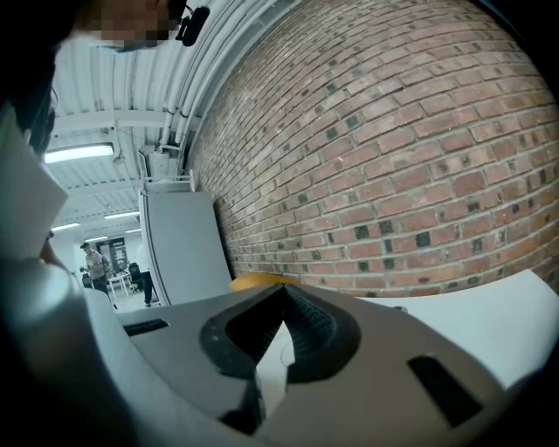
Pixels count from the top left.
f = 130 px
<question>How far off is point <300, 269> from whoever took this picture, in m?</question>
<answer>Around 0.58 m.</answer>
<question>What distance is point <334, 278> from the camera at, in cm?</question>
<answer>Maybe 47 cm.</answer>
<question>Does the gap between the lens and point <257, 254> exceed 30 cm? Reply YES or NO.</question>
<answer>YES</answer>
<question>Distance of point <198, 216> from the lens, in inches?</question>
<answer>36 in from the camera.</answer>
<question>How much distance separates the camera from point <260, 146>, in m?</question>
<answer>0.63 m from the camera.</answer>
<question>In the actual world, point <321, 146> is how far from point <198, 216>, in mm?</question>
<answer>approx 949 mm</answer>
